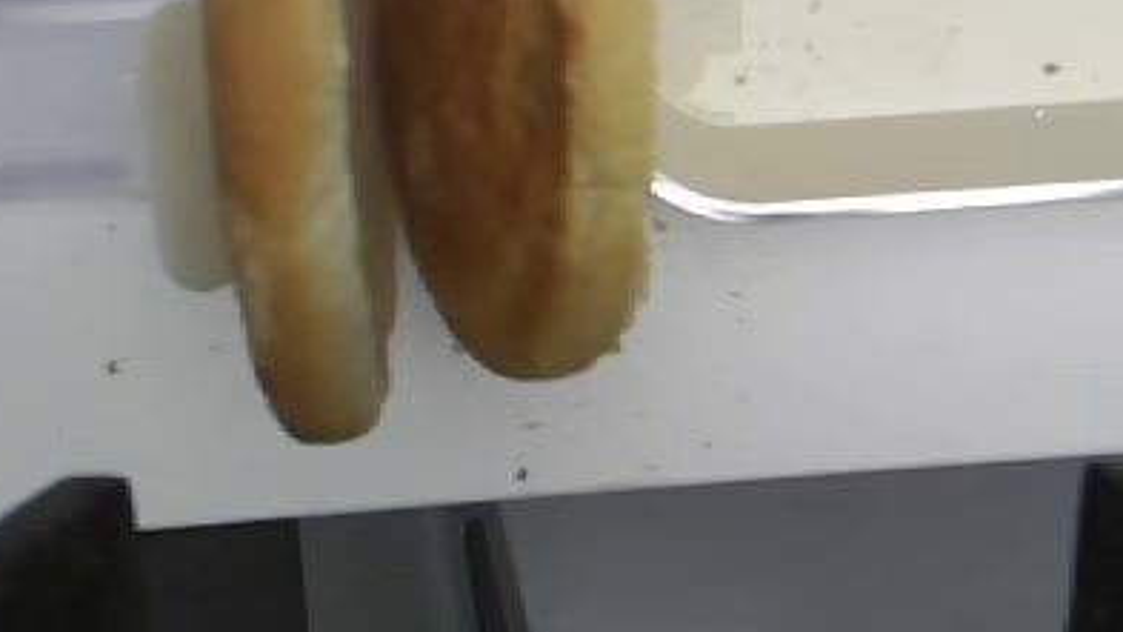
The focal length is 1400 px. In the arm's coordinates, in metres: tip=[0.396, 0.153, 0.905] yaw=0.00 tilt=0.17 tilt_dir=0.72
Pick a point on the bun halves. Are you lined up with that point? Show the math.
Bun halves: pixel (441, 84)
Where the gripper would land: (545, 345)
Offset right in the image: about -0.011 m
Offset up in the image: about 0.029 m
Image right, in the arm's axes = (cos(yaw), sin(yaw)) = (cos(0.00), sin(0.00)) = (1.000, 0.000)
Image up, in the arm's axes = (-sin(yaw), cos(yaw)) = (0.000, 1.000)
Move = offset right * image right + offset up * image up = -0.011 * (1.000, 0.000) + 0.029 * (0.000, 1.000) = (-0.011, 0.029) m
New position = tip + move = (0.396, 0.153) + (-0.011, 0.029) = (0.385, 0.182) m
Distance to move = sqrt((-0.011)^2 + 0.029^2) = 0.031 m
Lined up (within 0.02 m)? 0.031 >= 0.02, so no
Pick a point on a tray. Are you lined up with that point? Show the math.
Tray: pixel (970, 155)
Where the gripper would land: (545, 345)
Offset right in the image: about 0.078 m
Offset up in the image: about 0.012 m
Image right, in the arm's axes = (cos(yaw), sin(yaw)) = (cos(0.00), sin(0.00)) = (1.000, 0.000)
Image up, in the arm's axes = (-sin(yaw), cos(yaw)) = (0.000, 1.000)
Move = offset right * image right + offset up * image up = 0.078 * (1.000, 0.000) + 0.012 * (0.000, 1.000) = (0.078, 0.012) m
New position = tip + move = (0.396, 0.153) + (0.078, 0.012) = (0.474, 0.165) m
Distance to move = sqrt(0.078^2 + 0.012^2) = 0.079 m
Lined up (within 0.02 m)? 0.079 >= 0.02, so no
